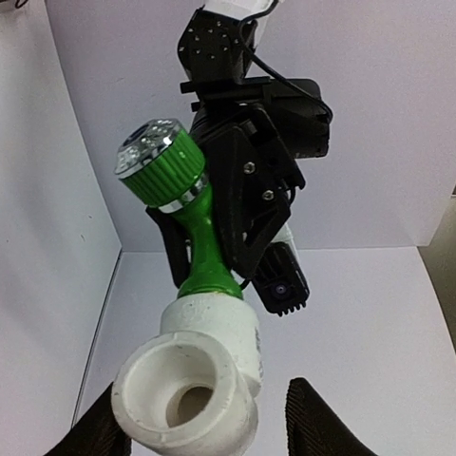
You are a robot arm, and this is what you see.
### If the knob located at (158, 162) were pushed sideways toward the image's nearest edge, would it go right or left?
left

### If the knob located at (158, 162) gets towed away from the middle of the image, which side goes first, left or right?
left

